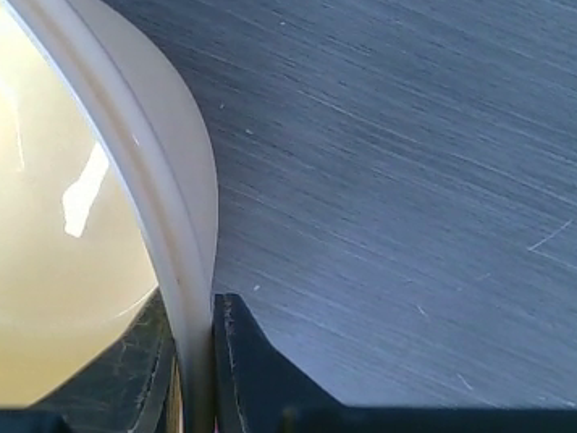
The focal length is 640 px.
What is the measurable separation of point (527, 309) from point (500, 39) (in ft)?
0.497

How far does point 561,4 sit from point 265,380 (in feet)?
1.130

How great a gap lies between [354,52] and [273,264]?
0.424 ft

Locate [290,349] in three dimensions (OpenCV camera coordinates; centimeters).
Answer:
(0.0, 7.9, 37.6)

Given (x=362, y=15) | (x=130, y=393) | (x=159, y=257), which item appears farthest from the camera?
(x=362, y=15)

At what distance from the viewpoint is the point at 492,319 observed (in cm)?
37.5

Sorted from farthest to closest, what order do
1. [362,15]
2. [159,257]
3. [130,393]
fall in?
[362,15] > [159,257] > [130,393]

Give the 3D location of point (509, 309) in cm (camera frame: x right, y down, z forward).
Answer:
(12.4, 5.3, 37.5)

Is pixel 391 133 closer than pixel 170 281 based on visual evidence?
No

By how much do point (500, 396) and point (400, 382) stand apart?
2.23 inches

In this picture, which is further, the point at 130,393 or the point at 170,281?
the point at 170,281

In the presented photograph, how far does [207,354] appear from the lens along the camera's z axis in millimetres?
113

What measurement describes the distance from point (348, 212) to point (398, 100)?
69 mm

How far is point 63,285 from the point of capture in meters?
0.223

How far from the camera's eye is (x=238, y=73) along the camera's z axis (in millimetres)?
367

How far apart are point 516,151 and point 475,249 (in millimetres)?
59

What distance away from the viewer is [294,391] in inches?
3.38

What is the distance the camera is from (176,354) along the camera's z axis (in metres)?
0.109

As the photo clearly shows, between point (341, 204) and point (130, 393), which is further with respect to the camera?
point (341, 204)

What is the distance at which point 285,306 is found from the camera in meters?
0.374

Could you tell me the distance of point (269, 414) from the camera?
0.250 ft

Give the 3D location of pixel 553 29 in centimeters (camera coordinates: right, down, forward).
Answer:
(14.3, -10.2, 36.7)

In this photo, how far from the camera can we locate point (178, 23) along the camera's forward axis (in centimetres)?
36.6
